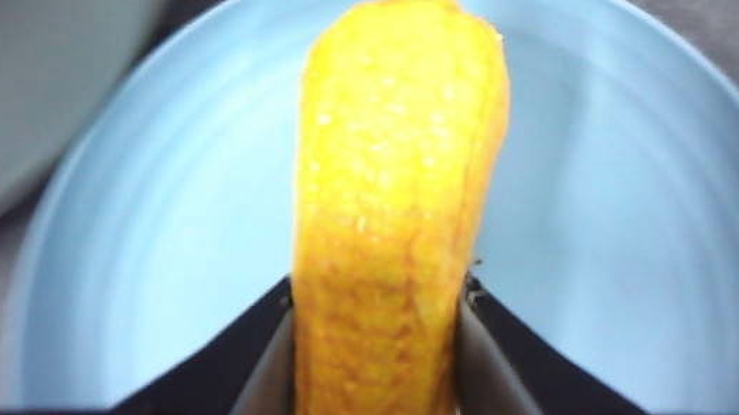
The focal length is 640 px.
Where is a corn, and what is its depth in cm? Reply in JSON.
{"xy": [394, 241], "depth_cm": 10.2}
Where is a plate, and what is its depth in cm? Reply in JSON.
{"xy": [649, 241], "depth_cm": 16.6}
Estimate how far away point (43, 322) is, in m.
0.175
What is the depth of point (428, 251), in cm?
10.3
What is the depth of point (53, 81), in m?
0.169
